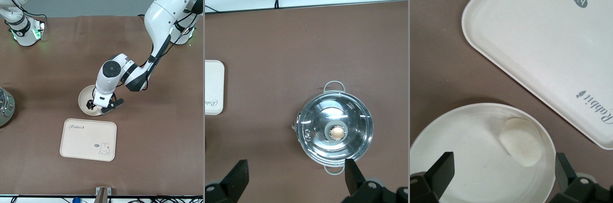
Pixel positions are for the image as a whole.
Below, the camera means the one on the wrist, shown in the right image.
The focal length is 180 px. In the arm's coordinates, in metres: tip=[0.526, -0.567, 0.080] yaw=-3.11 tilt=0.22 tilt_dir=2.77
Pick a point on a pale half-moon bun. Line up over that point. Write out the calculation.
Pale half-moon bun: pixel (521, 141)
Going straight down, the gripper lands at: (498, 138)
Gap right in the image ≈ 0.028 m
Gap up in the image ≈ -0.002 m
Image right, in the arm's axes = (cos(yaw), sin(yaw)) = (cos(-3.11), sin(-3.11)) = (-1.000, -0.032)
Image up, in the arm's axes = (-sin(yaw), cos(yaw)) = (0.032, -1.000)
Move = gap right × image right + gap up × image up = 0.028 × (-1.000, -0.032) + (-0.002) × (0.032, -1.000) = (-0.028, 0.001) m
New position = tip + move = (0.526, -0.567) + (-0.028, 0.001) = (0.498, -0.566) m
Distance to move = √((-0.028)² + 0.001²) = 0.028 m
Lined up to begin with (within 0.02 m)? 0.028 ≥ 0.02, so no
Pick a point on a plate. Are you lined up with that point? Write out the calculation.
Plate: pixel (460, 140)
Going straight down, the gripper lands at: (498, 138)
Gap right in the image ≈ -0.049 m
Gap up in the image ≈ -0.007 m
Image right, in the arm's axes = (cos(yaw), sin(yaw)) = (cos(-3.11), sin(-3.11)) = (-1.000, -0.032)
Image up, in the arm's axes = (-sin(yaw), cos(yaw)) = (0.032, -1.000)
Move = gap right × image right + gap up × image up = -0.049 × (-1.000, -0.032) + (-0.007) × (0.032, -1.000) = (0.049, 0.009) m
New position = tip + move = (0.526, -0.567) + (0.049, 0.009) = (0.575, -0.558) m
Distance to move = √(0.049² + 0.009²) = 0.050 m
Lined up (within 0.02 m)? 0.050 ≥ 0.02, so no
